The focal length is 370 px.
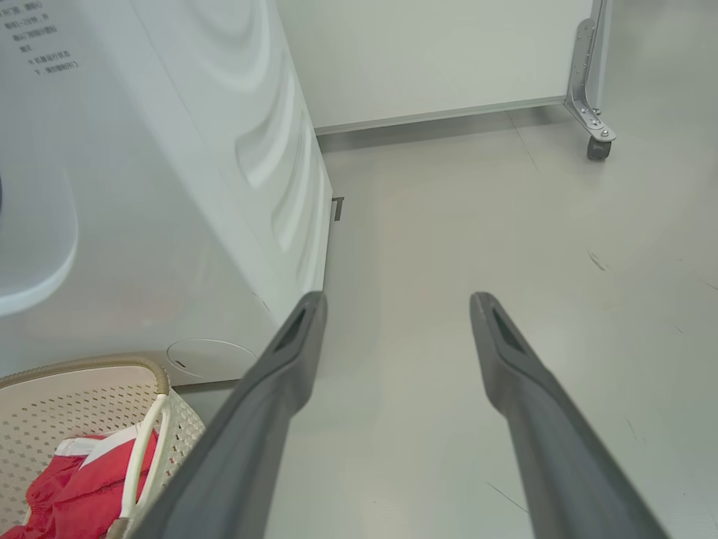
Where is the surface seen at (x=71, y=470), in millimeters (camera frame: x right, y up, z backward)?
(-348, -244, -451)

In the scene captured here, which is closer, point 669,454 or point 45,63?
point 45,63

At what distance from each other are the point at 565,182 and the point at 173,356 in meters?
0.73

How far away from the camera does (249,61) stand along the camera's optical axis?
406mm

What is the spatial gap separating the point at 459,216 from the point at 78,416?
2.139 ft

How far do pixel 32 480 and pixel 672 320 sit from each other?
2.827ft

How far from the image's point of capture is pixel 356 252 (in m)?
0.67

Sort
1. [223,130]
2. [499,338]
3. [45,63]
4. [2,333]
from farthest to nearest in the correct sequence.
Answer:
[2,333] > [223,130] > [45,63] > [499,338]

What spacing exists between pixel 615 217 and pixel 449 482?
52.5 centimetres

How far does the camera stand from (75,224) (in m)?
0.31

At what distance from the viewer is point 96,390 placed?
0.44m

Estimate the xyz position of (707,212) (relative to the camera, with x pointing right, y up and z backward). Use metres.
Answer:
(0.602, 0.099, -0.580)

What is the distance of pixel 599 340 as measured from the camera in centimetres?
47.0

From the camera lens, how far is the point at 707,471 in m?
0.34

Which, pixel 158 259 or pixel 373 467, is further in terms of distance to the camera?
pixel 373 467

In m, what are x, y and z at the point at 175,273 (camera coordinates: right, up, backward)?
(-0.167, -0.004, -0.344)

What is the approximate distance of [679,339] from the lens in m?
0.45

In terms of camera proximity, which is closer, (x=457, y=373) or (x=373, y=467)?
(x=373, y=467)

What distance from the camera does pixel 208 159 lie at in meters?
0.30

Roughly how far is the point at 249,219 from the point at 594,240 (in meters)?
0.55

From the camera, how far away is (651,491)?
0.34m

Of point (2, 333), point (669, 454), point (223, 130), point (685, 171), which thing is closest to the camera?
point (223, 130)

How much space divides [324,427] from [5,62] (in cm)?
43.5
